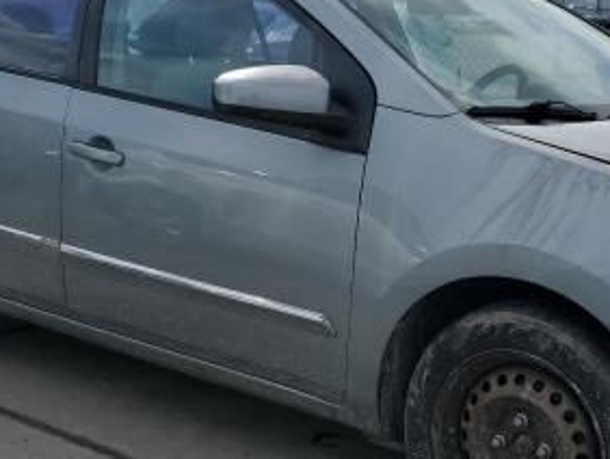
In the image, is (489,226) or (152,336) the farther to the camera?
(152,336)

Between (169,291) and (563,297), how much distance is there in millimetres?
1357

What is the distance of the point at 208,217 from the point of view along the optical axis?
3.43 metres

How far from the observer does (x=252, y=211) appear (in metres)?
3.31

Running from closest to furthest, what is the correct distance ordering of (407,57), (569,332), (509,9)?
1. (569,332)
2. (407,57)
3. (509,9)

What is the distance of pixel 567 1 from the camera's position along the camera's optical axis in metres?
8.25

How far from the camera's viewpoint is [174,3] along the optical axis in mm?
3752

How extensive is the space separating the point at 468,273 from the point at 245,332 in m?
0.82

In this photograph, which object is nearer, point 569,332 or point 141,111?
point 569,332

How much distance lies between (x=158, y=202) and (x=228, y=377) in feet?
1.88

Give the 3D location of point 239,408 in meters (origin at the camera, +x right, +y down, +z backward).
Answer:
(-0.23, 0.64, -4.17)

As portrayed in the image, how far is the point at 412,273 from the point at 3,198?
179 centimetres

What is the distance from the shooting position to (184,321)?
11.8 ft

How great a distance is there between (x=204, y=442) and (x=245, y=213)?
95 centimetres

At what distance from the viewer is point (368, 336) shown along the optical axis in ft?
10.2

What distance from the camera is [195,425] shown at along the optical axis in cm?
403

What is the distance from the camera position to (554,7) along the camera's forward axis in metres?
4.19

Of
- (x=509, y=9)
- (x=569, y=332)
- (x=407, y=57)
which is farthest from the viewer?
(x=509, y=9)

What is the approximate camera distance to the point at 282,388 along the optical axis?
11.1 feet

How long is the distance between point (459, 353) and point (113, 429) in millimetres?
1552

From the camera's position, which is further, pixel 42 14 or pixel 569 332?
pixel 42 14

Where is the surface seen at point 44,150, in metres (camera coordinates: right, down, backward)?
(-0.86, -0.26, -3.97)

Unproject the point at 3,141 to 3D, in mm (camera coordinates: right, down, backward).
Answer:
(-1035, -301, -4122)
